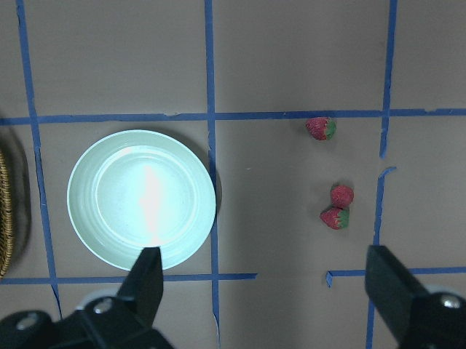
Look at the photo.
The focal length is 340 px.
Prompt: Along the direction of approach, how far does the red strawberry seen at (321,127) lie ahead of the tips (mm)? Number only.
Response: 291

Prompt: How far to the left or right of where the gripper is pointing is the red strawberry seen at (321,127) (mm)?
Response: right 87

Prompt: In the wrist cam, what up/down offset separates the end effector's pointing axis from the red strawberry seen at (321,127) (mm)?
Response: up 38

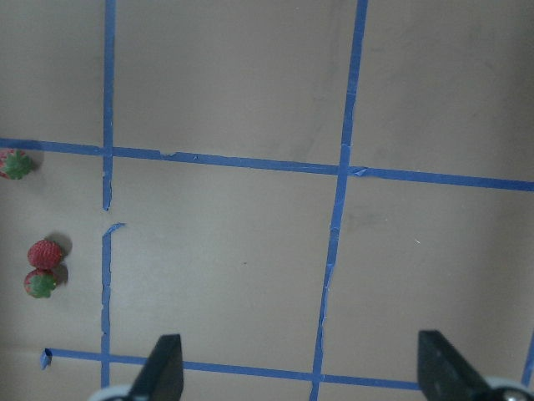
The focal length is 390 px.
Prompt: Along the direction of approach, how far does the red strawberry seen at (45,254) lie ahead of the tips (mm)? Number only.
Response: 239

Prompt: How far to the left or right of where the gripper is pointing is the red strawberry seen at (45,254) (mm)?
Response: left 247

